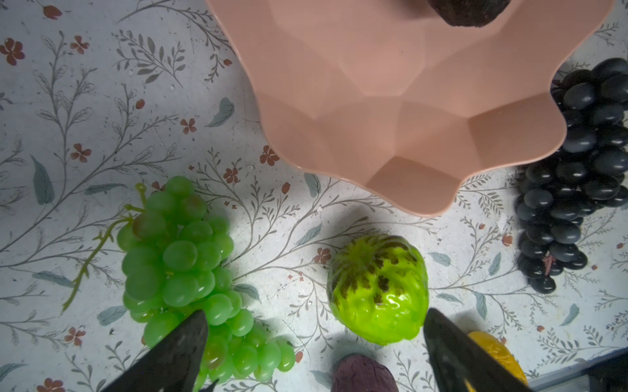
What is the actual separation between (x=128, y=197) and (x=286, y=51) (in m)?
0.164

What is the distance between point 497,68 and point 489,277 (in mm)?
183

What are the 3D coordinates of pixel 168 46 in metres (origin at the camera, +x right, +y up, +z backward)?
(-0.114, 0.110, -0.173)

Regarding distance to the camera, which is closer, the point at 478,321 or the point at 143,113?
the point at 143,113

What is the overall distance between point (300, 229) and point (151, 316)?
0.382ft

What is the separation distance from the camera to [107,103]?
171 millimetres

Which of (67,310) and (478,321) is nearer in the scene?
(67,310)

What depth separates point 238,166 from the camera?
0.186 meters

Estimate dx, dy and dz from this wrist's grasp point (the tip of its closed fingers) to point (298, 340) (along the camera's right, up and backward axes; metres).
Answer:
(-0.014, -0.076, -0.110)

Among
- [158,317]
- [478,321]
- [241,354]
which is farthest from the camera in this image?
[478,321]

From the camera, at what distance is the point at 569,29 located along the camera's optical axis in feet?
0.471

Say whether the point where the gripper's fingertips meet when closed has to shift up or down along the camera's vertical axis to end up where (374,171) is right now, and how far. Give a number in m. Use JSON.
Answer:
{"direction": "up", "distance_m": 0.066}

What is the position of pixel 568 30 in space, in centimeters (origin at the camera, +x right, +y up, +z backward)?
(16.7, 10.1, -14.4)

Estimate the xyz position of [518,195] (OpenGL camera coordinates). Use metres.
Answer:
(0.206, 0.001, -0.221)

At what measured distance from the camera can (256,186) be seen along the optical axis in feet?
0.621

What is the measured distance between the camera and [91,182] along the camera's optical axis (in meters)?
0.174

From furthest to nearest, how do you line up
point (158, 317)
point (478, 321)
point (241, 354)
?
point (478, 321), point (241, 354), point (158, 317)

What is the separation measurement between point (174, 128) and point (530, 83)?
0.876 feet

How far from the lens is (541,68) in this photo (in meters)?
0.152

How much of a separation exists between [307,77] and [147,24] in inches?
5.19

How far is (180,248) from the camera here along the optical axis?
0.130 m

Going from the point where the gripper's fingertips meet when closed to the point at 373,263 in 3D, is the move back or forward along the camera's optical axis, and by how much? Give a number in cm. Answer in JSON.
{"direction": "forward", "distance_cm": 5.4}

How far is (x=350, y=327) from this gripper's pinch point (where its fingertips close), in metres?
0.070

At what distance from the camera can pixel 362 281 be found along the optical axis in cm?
14.3

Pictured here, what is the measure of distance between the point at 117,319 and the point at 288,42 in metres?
0.250

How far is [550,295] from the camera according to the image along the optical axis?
0.233 metres

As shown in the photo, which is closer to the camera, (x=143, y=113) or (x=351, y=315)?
(x=351, y=315)
